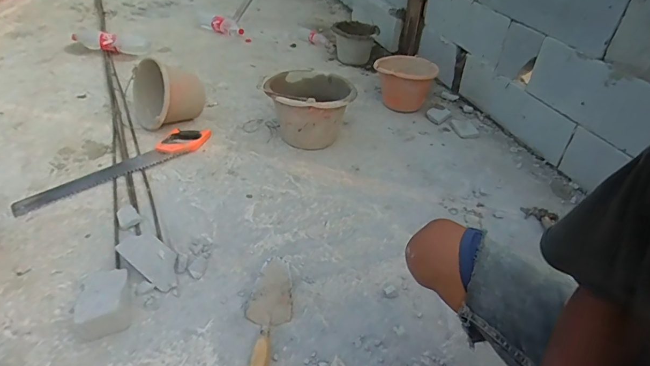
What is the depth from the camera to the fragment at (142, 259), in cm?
87.0
